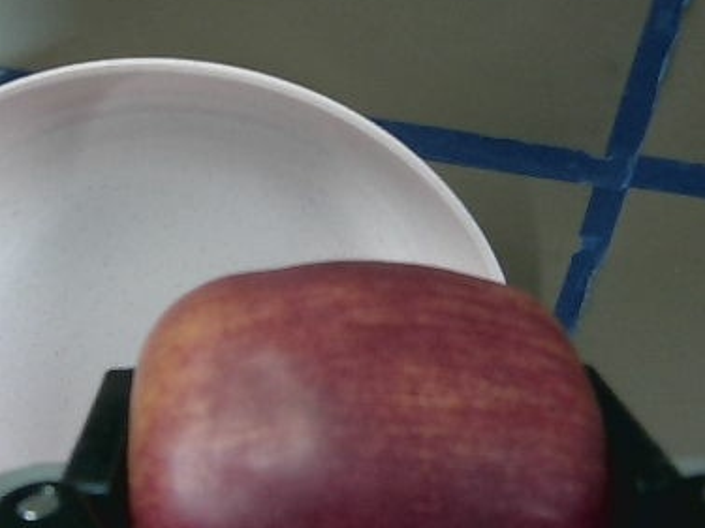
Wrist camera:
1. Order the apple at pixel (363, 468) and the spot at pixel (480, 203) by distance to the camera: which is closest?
The apple at pixel (363, 468)
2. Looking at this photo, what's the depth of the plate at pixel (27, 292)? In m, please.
0.252 metres
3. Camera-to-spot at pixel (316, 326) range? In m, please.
0.119 metres
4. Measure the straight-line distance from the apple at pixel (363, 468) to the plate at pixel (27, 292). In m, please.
0.172 metres
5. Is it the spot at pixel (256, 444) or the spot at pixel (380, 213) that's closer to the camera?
The spot at pixel (256, 444)
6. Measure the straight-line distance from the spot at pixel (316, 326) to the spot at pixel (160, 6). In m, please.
0.138 metres
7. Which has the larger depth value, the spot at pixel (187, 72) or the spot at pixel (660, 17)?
The spot at pixel (660, 17)
